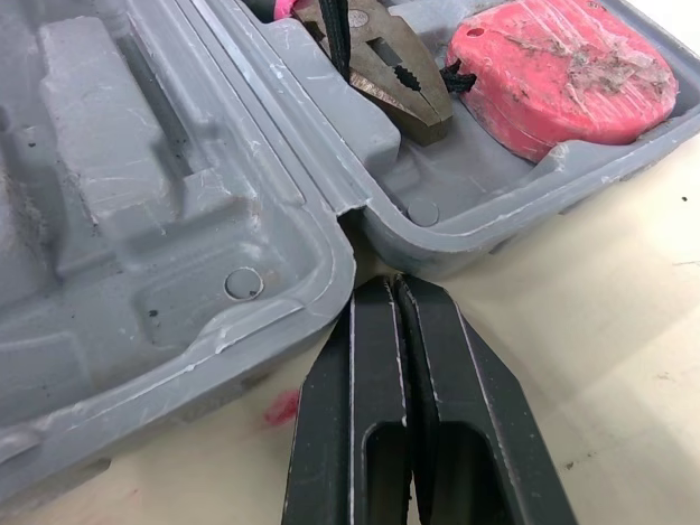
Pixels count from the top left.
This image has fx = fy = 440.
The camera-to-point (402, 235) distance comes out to 85 mm.
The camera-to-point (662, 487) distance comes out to 90 mm.
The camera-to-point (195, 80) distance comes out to 107 mm.
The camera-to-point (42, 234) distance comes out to 87 mm.
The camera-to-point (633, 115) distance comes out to 111 mm.
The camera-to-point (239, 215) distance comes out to 96 mm.
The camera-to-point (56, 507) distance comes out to 72 mm.
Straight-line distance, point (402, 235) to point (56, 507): 76 mm.
